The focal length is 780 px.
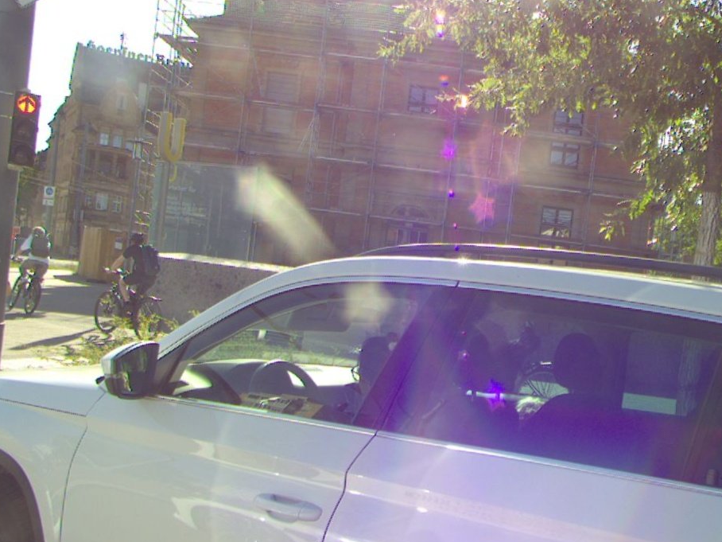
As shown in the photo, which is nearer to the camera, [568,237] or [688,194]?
[688,194]

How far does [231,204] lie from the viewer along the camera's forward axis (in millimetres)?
25182

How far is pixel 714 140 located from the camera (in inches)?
179

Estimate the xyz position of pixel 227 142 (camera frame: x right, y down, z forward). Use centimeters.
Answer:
(-555, -520, 3467)

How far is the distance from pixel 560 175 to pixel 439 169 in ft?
17.3

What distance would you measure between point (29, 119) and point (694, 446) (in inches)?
337

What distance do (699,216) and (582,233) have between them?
90.0 ft

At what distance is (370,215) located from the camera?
31.8 m

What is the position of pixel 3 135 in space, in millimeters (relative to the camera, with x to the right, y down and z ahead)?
(-3996, -1458, 9553)

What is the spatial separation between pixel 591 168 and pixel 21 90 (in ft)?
86.5

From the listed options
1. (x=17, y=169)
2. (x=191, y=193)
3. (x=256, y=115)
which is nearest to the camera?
(x=17, y=169)

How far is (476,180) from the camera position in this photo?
104 ft

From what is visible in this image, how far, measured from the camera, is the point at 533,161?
3279 cm

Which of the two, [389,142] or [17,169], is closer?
[17,169]

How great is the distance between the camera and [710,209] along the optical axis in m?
4.54

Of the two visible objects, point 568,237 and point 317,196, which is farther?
point 568,237

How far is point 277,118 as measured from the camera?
114ft

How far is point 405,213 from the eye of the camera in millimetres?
38885

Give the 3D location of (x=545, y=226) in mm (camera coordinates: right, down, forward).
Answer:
(7805, -1814, 32608)

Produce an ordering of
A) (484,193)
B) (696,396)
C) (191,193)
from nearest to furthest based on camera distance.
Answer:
(696,396) → (191,193) → (484,193)

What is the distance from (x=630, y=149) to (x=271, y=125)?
101 feet

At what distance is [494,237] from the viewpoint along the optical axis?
1296 inches

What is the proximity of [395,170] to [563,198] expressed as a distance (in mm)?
7158
